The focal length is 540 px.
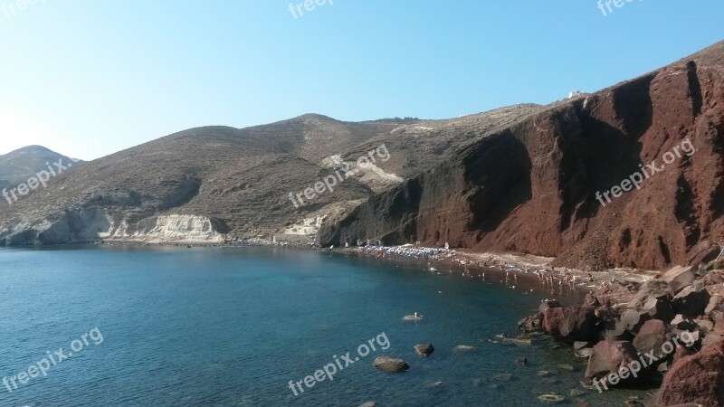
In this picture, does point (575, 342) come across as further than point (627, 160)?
No

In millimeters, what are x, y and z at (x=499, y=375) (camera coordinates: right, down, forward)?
(6766, 8508, 26625)

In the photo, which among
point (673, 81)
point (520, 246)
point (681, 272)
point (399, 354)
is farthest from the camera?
point (520, 246)

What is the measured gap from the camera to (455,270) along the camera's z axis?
6094 centimetres

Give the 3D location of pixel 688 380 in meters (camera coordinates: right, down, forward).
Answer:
(12.18, 6.60, 20.14)

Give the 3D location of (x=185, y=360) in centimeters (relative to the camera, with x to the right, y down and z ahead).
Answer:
(-989, 882, 3031)

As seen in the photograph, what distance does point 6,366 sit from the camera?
1198 inches

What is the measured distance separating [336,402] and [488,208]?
52.1 meters

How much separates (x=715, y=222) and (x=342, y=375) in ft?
109

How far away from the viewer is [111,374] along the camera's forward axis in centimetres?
2842

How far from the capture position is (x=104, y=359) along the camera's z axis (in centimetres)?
3119

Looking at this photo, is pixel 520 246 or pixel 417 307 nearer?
pixel 417 307

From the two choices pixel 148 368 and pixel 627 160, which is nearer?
pixel 148 368

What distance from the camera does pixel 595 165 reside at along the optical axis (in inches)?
2429

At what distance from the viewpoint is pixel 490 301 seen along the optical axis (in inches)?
1713

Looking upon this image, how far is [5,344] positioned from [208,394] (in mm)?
19443

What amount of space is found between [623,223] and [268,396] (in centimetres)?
3956

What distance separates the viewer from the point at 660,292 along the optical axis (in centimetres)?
3369

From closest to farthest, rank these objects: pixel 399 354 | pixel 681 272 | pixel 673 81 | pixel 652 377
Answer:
pixel 652 377 < pixel 399 354 < pixel 681 272 < pixel 673 81

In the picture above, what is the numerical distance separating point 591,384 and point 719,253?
21.9 meters

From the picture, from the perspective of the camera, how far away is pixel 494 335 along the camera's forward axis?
33812 millimetres

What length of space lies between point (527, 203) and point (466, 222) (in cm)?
932

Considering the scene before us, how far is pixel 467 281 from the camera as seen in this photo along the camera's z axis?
53.4 metres
